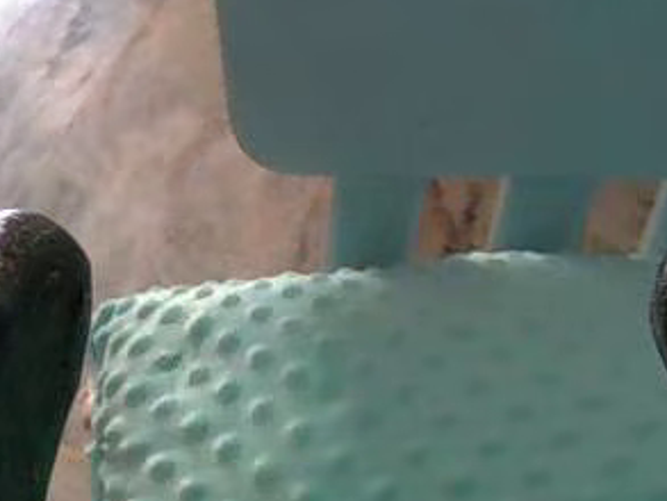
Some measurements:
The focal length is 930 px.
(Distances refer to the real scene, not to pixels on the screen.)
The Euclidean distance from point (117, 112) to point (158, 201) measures 15.5cm.
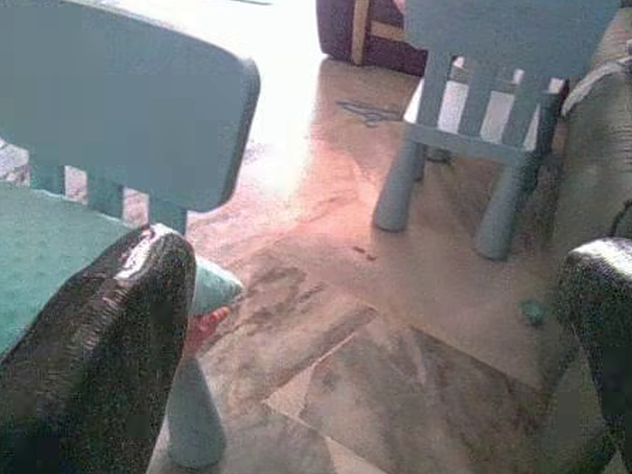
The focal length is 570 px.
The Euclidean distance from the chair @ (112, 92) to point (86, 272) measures 61.2cm.
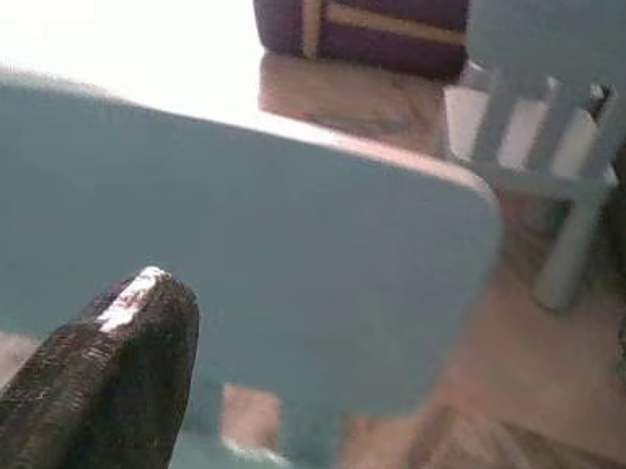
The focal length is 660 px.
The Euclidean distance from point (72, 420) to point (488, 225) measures 35.2cm.
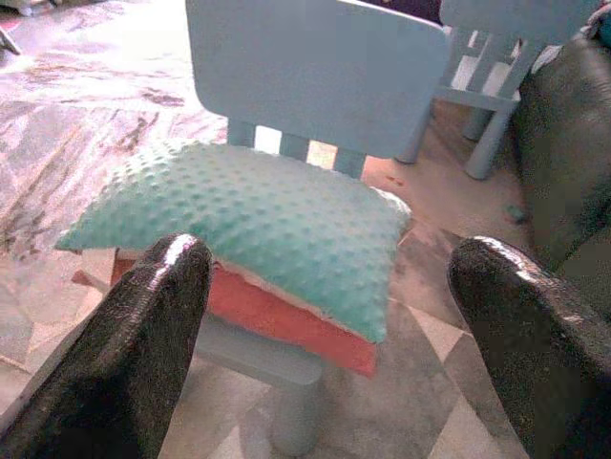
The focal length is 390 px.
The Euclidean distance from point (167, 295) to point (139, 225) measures 43.4cm.
